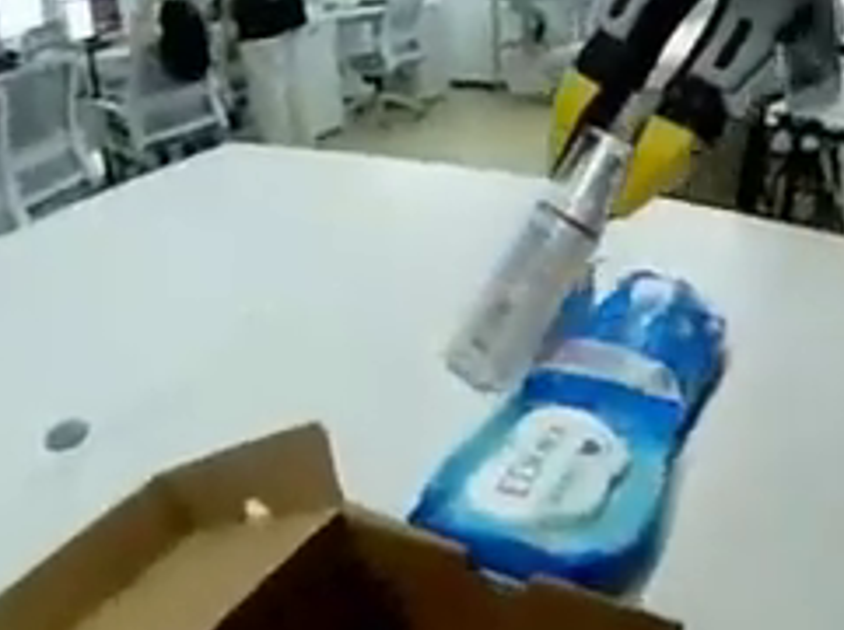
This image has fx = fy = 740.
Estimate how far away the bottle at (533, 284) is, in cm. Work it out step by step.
True size ≈ 12.2 cm
Opposite edges: (469, 384), (625, 143)
Size in the image = √((625 − 469)² + (384 − 143)²) = 287 px
Distance = focal length × true size ÷ size in the image = 740 × 12.2 ÷ 287 = 31.5 cm
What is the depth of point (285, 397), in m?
0.543
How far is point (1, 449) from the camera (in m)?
0.483
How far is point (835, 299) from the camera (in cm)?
66.5
